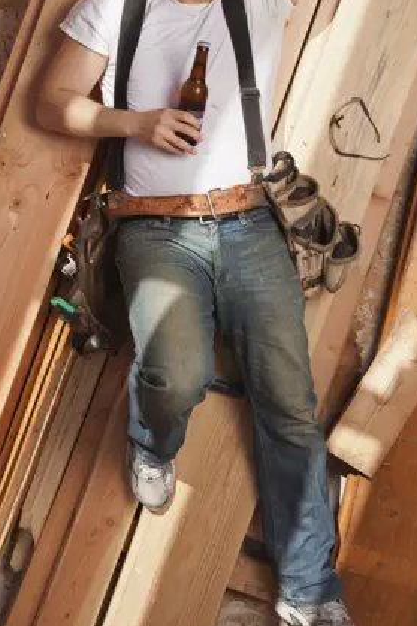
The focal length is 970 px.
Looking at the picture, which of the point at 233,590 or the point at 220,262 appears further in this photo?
the point at 233,590

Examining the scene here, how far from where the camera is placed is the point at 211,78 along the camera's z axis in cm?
295

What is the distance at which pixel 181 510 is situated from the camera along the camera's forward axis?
332 cm

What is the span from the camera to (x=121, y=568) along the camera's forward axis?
3357mm

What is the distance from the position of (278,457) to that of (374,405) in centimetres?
44

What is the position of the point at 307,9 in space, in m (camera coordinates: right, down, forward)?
(0.34, -1.05, 3.27)

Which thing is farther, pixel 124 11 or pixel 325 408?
pixel 325 408

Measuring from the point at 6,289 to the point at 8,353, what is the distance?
215mm

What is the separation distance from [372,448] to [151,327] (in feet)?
3.24

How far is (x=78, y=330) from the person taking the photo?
10.5 ft

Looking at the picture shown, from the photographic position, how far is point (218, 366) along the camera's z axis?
10.8 feet

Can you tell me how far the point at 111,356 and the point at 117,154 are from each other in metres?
0.72

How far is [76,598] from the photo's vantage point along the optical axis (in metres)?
3.37

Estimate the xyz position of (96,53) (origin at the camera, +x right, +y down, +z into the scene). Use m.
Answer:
(-0.35, -0.81, 2.96)

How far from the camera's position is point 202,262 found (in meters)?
2.99

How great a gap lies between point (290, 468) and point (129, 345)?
677 millimetres

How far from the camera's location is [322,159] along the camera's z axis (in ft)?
10.9

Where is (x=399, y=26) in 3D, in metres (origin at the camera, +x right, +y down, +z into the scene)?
(0.67, -1.00, 3.29)

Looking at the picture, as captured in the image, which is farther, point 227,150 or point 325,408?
point 325,408

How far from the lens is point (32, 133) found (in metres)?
3.15

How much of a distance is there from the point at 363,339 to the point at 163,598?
1151mm
